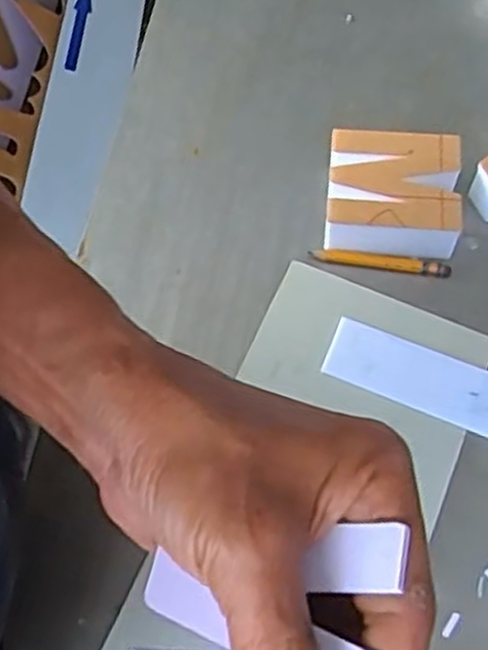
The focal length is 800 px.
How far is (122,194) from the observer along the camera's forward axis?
0.541 m

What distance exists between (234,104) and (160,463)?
40.4cm

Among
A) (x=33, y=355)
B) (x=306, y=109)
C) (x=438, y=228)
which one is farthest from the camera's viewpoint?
(x=306, y=109)

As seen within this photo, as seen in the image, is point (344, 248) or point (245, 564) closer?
point (245, 564)

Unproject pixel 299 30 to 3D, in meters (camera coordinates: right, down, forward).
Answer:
(0.043, -0.231, 0.602)

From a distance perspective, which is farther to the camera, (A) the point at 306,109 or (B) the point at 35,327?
(A) the point at 306,109

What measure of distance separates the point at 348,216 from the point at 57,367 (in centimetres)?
27.7

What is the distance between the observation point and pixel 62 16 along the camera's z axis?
150.5 centimetres

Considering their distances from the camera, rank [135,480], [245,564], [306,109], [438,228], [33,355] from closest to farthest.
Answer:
[245,564] < [135,480] < [33,355] < [438,228] < [306,109]

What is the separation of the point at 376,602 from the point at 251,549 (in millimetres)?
42

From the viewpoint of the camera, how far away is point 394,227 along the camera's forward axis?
0.495m

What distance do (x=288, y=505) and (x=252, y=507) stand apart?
12 mm

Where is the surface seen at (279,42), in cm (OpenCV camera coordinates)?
(2.7, -21.9, 59.8)

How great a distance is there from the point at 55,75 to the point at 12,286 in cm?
131.9

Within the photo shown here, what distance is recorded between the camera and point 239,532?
223 millimetres

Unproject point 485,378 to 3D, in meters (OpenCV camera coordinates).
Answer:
(0.146, 0.031, 0.491)

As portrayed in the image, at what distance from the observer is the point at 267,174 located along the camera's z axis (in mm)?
566

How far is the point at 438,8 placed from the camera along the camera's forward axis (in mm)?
606

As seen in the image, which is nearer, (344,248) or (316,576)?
(316,576)

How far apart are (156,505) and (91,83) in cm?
138.9

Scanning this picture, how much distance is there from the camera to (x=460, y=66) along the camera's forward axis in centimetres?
58.8

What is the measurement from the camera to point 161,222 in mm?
537

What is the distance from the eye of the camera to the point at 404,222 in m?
0.491
